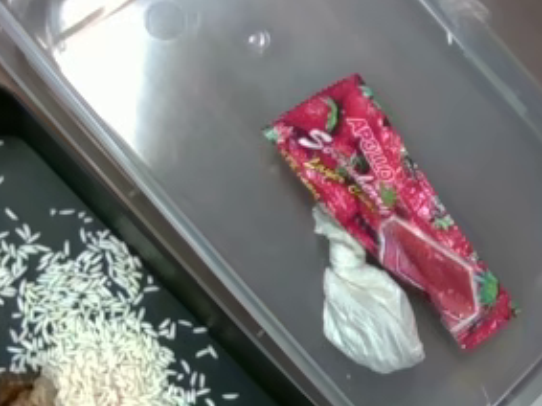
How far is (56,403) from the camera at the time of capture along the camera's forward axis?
260 millimetres

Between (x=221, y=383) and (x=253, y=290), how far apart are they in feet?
0.144

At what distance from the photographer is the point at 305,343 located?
0.911 feet

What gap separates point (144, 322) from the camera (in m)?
0.275

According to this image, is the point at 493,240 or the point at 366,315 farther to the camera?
the point at 493,240

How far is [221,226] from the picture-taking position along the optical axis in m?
0.286

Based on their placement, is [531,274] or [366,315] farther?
[531,274]

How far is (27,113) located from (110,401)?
12.7cm

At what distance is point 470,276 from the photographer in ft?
0.889

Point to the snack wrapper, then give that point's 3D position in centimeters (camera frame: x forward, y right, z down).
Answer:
[406,219], at (27.4, 6.1, 0.7)

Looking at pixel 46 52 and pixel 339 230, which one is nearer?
pixel 339 230

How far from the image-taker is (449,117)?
30.9cm

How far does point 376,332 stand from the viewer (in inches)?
9.94

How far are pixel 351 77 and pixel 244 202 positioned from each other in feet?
0.251

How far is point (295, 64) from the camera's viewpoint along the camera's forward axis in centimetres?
30.8

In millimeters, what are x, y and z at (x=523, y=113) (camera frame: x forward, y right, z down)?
(312, 130, -46)

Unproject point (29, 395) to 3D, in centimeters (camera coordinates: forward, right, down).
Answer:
(25.3, -9.7, 7.8)

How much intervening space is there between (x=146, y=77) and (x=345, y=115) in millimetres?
94

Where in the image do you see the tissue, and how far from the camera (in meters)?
(368, 311), 0.255 meters
